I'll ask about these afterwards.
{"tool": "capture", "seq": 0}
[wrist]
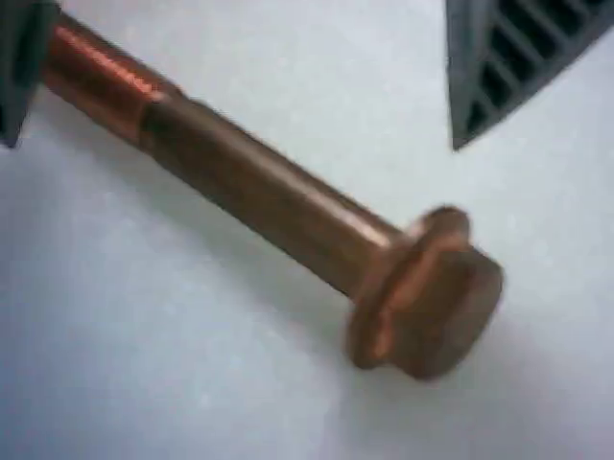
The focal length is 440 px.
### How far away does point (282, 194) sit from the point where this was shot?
That's 120 mm.

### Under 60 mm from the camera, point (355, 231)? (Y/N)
N

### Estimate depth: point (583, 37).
Estimated at 71 mm.

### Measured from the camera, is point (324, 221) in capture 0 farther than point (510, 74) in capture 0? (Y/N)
Y

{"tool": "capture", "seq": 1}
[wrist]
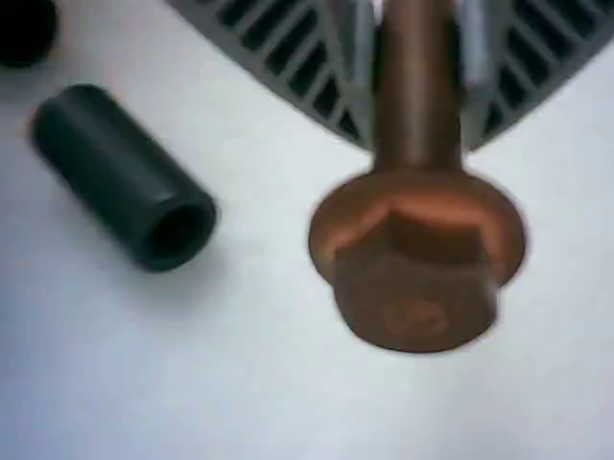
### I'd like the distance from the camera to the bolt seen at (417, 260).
Its depth is about 61 mm.

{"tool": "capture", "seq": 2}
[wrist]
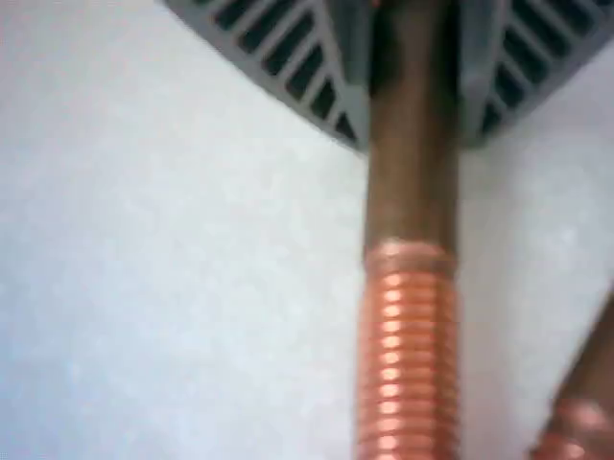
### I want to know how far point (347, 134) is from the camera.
About 99 mm from the camera.

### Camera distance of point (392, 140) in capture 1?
I'd estimate 78 mm.

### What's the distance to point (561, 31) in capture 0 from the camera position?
It's 73 mm away.

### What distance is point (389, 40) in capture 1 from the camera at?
Looks like 89 mm.

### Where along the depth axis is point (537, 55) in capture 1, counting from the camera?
74 mm from the camera.

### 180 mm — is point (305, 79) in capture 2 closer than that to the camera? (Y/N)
Y

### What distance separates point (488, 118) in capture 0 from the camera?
Looks like 92 mm.

